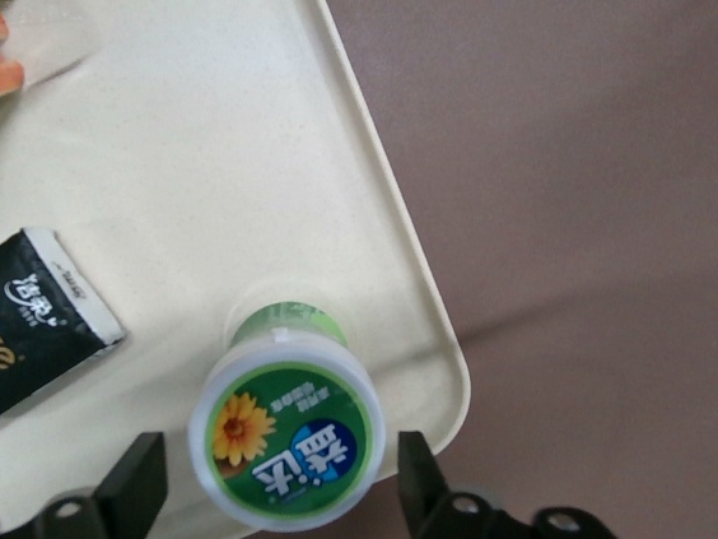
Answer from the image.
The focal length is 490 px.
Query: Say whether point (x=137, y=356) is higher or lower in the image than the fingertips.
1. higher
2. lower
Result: 1
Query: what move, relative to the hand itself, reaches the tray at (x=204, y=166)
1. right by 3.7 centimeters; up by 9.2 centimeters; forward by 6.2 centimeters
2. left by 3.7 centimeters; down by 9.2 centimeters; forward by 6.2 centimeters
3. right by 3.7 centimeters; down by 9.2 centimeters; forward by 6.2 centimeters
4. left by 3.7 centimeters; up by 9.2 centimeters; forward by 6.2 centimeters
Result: 4
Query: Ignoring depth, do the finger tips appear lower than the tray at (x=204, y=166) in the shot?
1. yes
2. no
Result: 1
